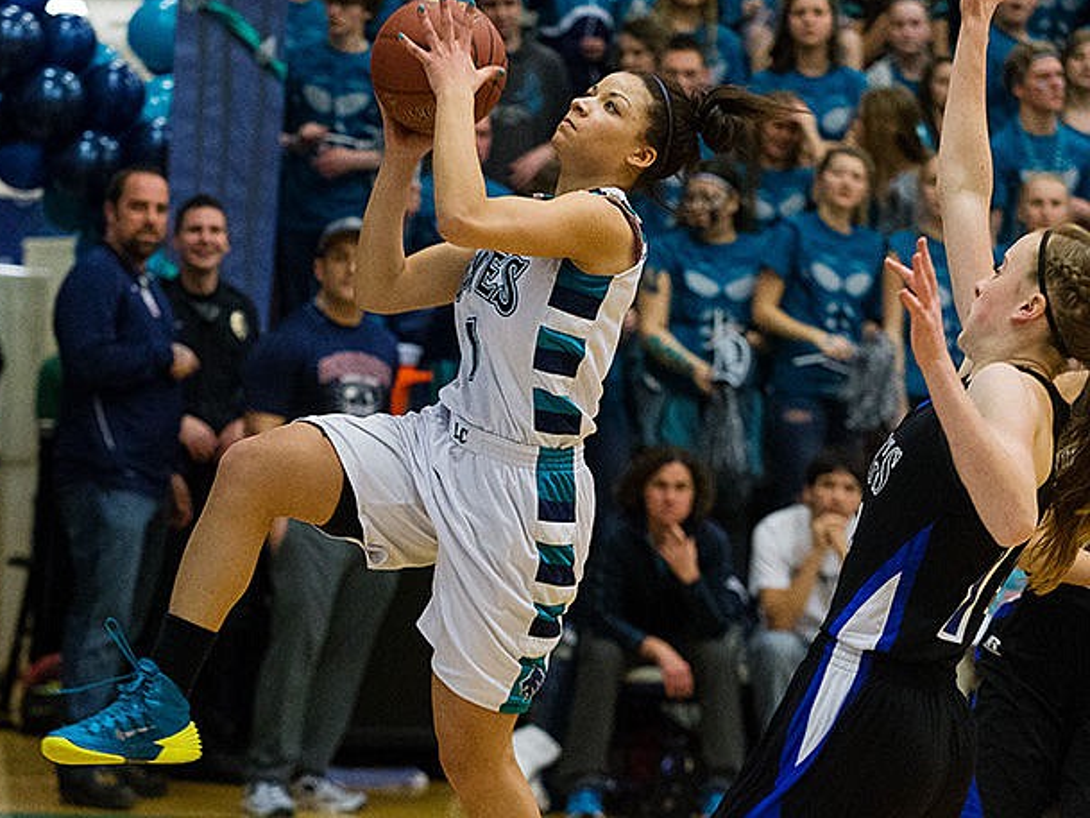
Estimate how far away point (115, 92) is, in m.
15.769
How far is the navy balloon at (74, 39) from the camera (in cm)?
1563.8
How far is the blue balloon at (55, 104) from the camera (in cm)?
1540.4
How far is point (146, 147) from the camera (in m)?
15.945
